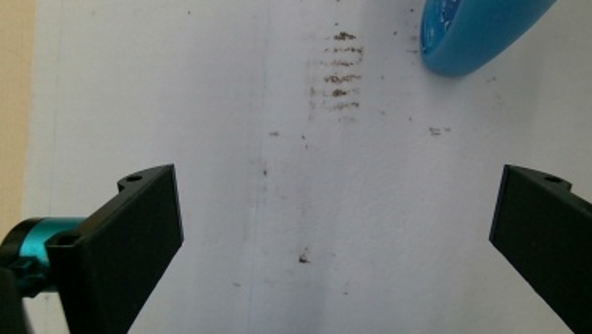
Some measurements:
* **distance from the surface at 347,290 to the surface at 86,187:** 23.2 cm
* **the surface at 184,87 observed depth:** 28.4 cm
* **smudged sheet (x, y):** 208,100
